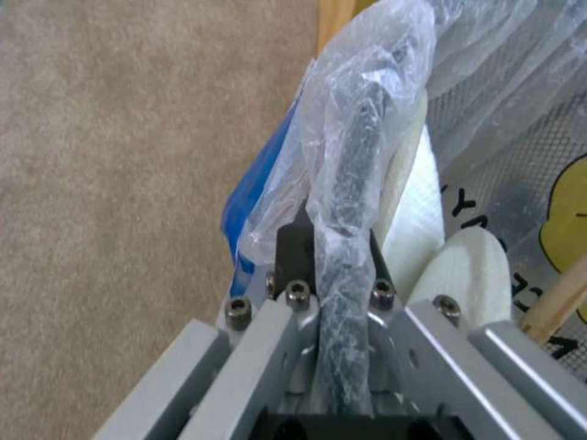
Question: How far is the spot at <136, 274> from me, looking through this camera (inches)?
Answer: Roughly 15.0 in from the viewpoint.

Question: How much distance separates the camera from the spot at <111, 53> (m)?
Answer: Roughly 0.492 m.

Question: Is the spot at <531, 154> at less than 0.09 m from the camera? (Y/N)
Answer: N.

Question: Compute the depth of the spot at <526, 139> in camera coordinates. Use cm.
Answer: Maybe 19.1 cm.

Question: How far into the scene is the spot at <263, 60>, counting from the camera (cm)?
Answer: 53.4 cm.

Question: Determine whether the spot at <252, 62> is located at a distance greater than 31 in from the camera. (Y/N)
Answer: N.

